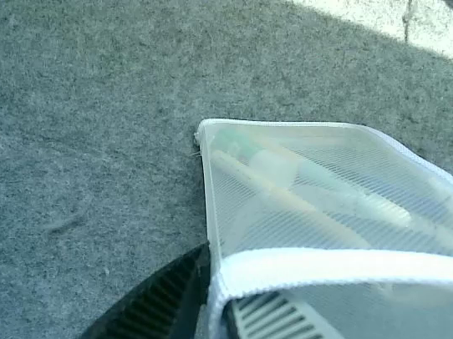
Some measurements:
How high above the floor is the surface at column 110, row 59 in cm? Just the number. 0.0
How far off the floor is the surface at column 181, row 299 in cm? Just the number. 17.9
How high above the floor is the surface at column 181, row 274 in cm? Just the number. 16.6
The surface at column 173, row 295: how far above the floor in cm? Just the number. 17.7
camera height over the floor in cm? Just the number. 29.0
